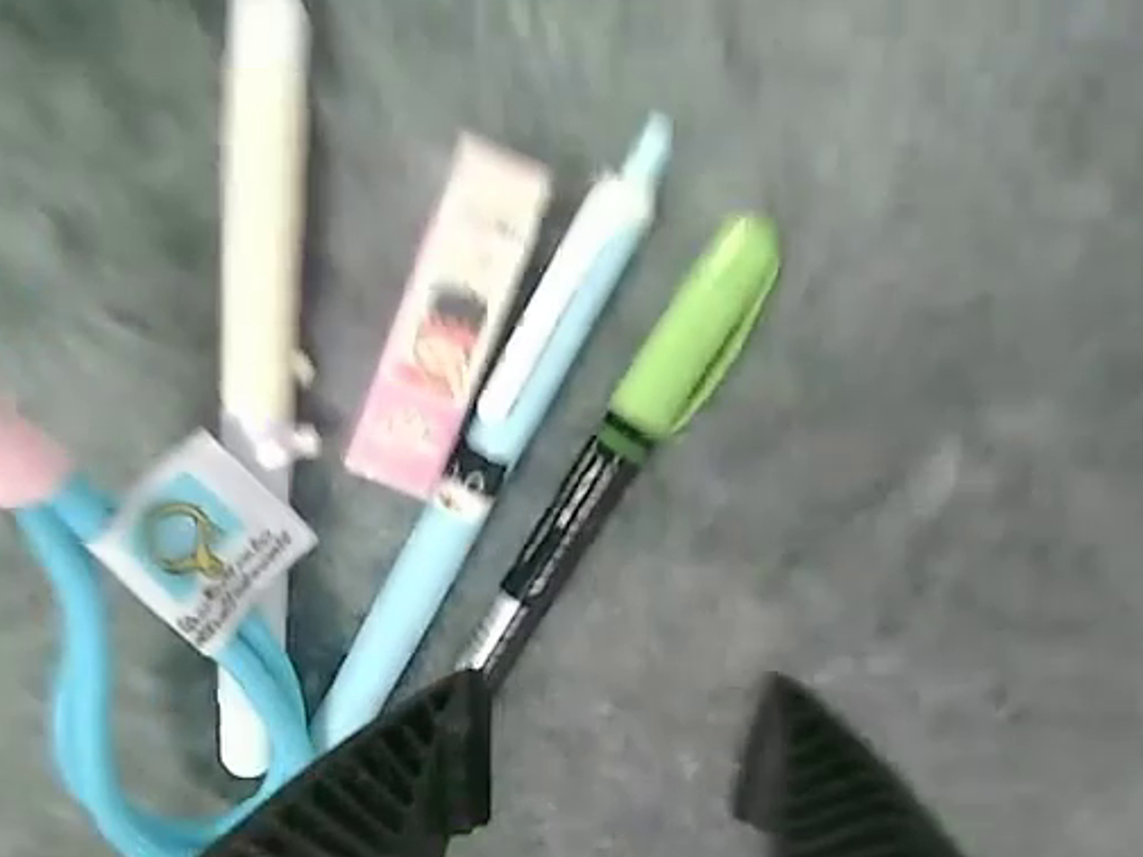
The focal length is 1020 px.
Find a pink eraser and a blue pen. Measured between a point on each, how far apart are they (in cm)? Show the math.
Pink eraser: pixel (481, 232), depth ≈ 16.9 cm
Blue pen: pixel (617, 209), depth ≈ 17.5 cm
Difference in the image plane ≈ 2.3 cm
Depth difference = 17.5 - 16.9 = 0.6 cm
Total distance = √(difference in the image plane² + depth difference²) = √(2.3² + 0.6²) = 2.4 cm
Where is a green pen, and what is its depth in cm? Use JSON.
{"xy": [692, 345], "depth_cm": 18.0}
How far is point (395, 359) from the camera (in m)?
0.17
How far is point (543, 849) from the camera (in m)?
0.21
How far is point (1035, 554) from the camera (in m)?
0.20
